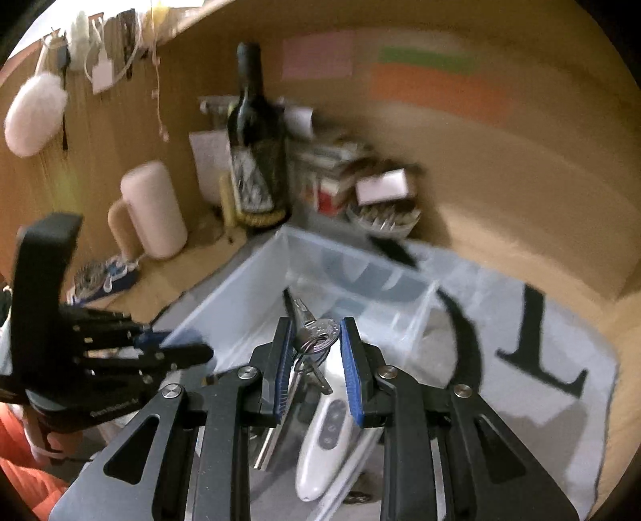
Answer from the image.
Which of these two is further from the camera: the surface at (303, 178), the surface at (267, 359)? -> The surface at (303, 178) is farther.
what is distance of the surface at (235, 82) to the camera
(in inches) No need to be exact. -> I'd say 15 inches.
i need the depth for the surface at (477, 273)
(in inches) No need to be exact. -> Around 12 inches.
Tell me the distance from the viewpoint to the surface at (135, 250). (in inches) No need to be exact. -> It's roughly 13 inches from the lens.
please estimate depth for the surface at (432, 248)
(in inches) No need to be exact. -> It's roughly 13 inches from the lens.
The surface at (160, 276) — depth in inches? No need to be exact. -> It's 13 inches away.
